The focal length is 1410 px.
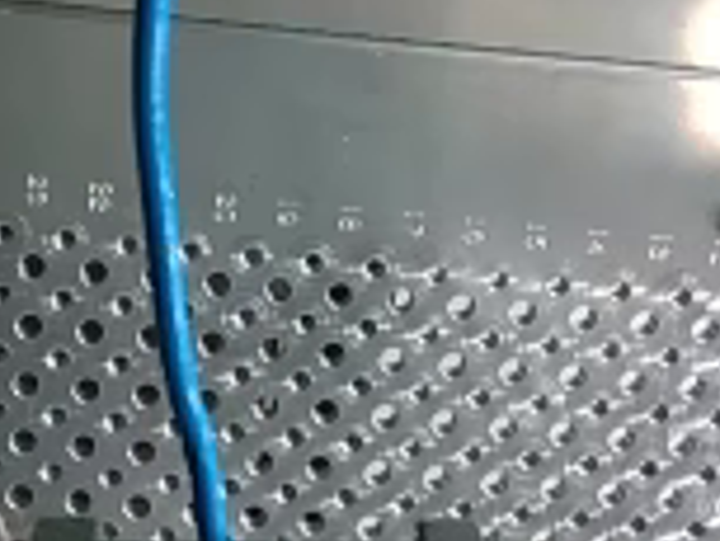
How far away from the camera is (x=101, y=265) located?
0.454 m

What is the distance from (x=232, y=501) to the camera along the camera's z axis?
472mm

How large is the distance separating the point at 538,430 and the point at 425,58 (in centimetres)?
12.8

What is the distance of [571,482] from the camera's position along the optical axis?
48.0 centimetres

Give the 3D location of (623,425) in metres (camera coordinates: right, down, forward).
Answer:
(0.087, 0.052, 0.477)

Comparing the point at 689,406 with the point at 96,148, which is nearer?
the point at 96,148

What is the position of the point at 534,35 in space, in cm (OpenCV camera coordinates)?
(5.2, -7.1, 44.6)

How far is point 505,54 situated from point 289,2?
6.9 cm

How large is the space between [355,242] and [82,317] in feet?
0.300

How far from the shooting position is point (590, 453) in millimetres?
479

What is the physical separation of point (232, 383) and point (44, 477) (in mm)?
72

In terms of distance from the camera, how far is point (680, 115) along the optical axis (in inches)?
17.94

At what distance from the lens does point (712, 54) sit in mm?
452

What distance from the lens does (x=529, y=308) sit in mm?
469

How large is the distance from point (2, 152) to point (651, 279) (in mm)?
211

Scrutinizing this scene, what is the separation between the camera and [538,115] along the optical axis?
451 mm

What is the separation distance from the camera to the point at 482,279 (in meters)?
0.462

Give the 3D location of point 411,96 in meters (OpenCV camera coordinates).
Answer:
(0.016, -0.053, 0.447)

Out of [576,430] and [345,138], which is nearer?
[345,138]

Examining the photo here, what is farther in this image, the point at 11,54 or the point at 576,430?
the point at 576,430

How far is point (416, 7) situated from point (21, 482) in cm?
20.0
